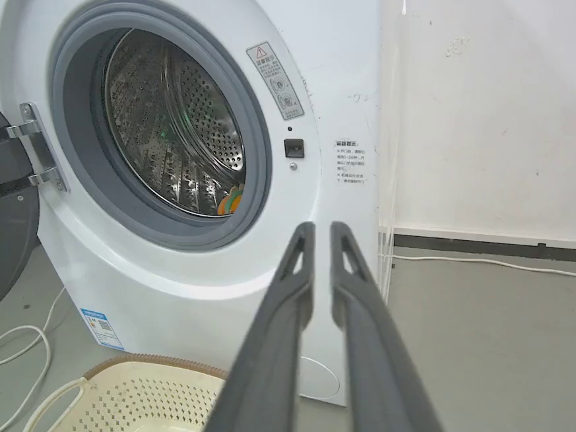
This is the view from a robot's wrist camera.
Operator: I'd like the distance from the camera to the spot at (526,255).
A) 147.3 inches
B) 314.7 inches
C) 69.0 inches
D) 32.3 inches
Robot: D)
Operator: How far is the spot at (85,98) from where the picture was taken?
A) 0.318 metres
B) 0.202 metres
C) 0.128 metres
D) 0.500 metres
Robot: D)
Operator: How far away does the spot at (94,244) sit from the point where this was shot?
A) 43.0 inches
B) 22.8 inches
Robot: B)
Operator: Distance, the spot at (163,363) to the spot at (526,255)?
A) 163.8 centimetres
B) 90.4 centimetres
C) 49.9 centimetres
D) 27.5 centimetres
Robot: B)
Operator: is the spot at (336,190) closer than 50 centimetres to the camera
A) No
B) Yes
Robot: B)
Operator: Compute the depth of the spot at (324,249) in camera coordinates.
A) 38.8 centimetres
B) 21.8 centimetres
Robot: A)
